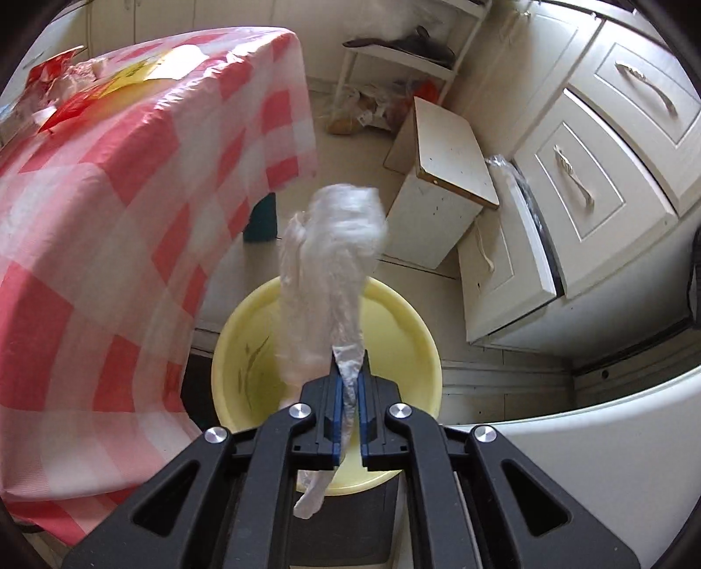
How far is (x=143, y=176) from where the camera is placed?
10.2cm

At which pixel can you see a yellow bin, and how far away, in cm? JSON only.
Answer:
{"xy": [408, 320], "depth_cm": 27.0}

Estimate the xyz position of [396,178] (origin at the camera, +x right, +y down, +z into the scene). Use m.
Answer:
(0.136, -0.342, 0.745)

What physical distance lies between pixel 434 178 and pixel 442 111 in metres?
0.332

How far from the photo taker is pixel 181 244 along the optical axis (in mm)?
180

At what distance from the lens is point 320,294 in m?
0.101

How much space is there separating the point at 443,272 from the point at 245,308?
20.57 inches

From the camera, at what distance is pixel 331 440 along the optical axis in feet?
0.225

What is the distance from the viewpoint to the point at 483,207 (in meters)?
0.464

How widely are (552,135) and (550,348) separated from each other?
0.456m

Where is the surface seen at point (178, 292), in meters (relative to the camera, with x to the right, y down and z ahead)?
(-0.145, -0.001, 0.194)

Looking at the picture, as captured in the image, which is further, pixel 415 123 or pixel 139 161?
pixel 415 123

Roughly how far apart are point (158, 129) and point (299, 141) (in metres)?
0.277

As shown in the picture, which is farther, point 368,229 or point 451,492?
point 368,229

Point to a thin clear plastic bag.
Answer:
(329, 272)

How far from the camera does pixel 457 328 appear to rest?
0.580 meters

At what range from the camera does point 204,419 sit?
0.379 meters

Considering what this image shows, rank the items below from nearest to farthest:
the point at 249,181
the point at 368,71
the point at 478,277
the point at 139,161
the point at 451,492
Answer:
the point at 451,492
the point at 139,161
the point at 249,181
the point at 478,277
the point at 368,71

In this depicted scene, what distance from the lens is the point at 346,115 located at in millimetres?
750

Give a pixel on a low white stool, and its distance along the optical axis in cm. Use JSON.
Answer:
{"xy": [443, 184], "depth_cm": 40.1}
